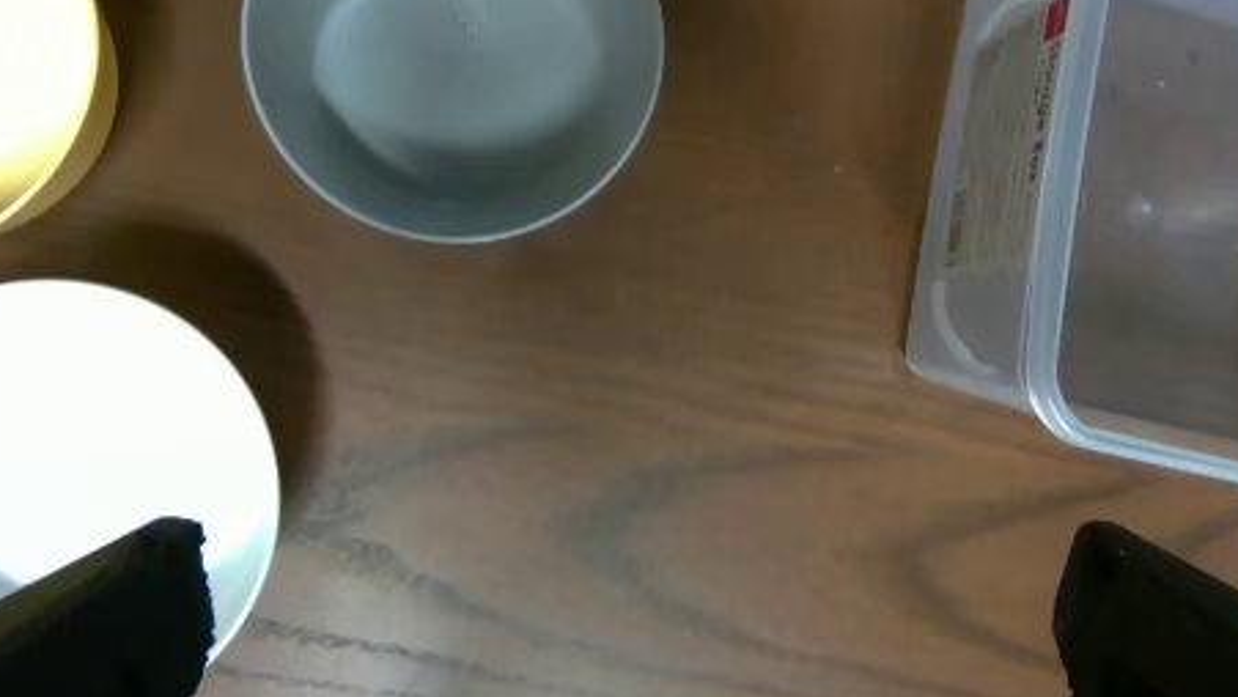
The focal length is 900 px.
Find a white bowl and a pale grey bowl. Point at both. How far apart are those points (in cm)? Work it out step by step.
White bowl: pixel (39, 421), depth ≈ 27.2 cm
Pale grey bowl: pixel (454, 15), depth ≈ 30.0 cm
Gap in the image plane ≈ 18.0 cm
Depth gap = 30.0 − 27.2 = 2.8 cm
Total distance = √(gap in the image plane² + depth gap²) = √(18.0² + 2.8²) = 18.2 cm
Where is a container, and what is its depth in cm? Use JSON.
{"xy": [1233, 333], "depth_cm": 33.9}
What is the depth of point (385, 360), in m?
0.291
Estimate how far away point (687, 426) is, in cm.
30.5
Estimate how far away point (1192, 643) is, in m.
0.072
